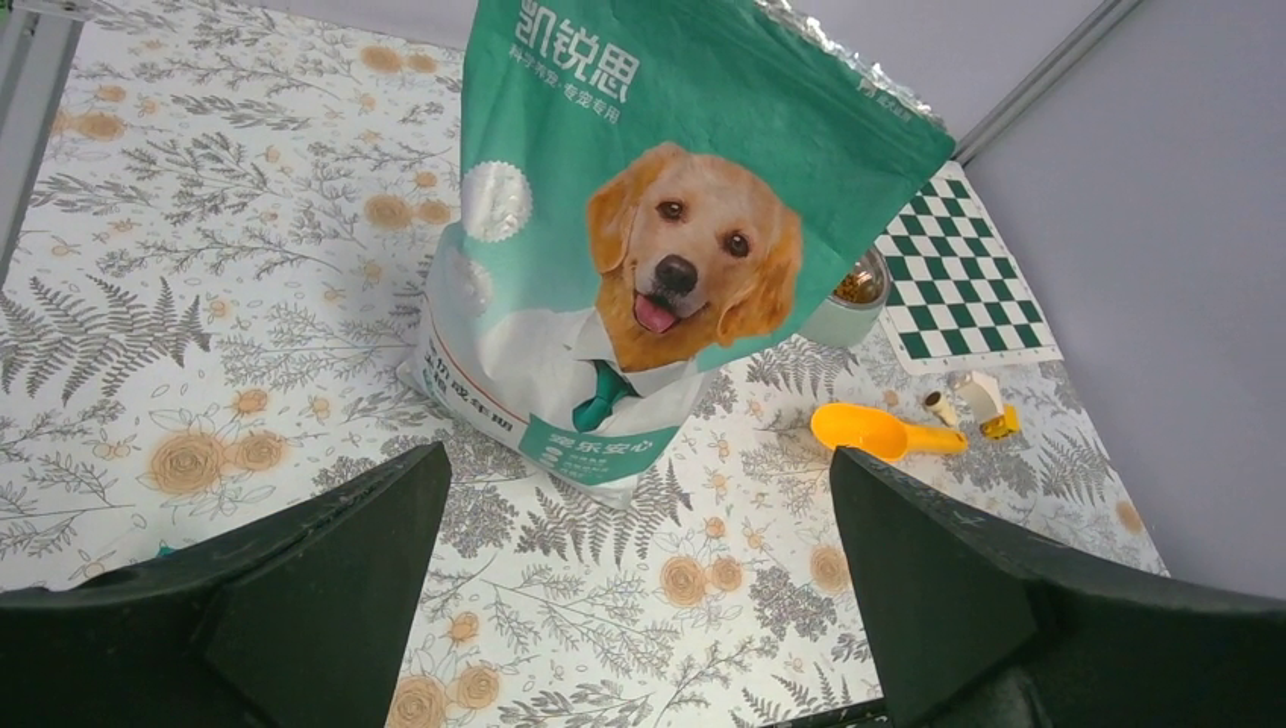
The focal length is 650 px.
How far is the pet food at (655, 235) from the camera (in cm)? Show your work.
True size ≈ 20.4 cm
Endpoints: (462, 93), (789, 334)
Apparent size = √((789 - 462)² + (334 - 93)²) = 406 px
Depth = focal length · true size / apparent size = 650 · 20.4 / 406 = 32.7 cm
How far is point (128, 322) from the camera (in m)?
0.46
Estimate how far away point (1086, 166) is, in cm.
89.4
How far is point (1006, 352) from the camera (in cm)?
84.6
